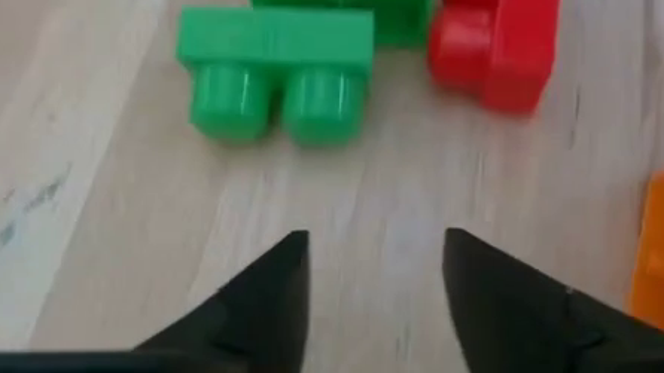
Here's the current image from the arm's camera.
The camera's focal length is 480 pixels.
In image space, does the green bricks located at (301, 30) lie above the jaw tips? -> Yep.
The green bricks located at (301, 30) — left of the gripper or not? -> yep
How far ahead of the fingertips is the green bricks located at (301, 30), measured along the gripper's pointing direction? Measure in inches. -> That'd be 2.4 in.
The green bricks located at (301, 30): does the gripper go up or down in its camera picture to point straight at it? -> Move up in the image.
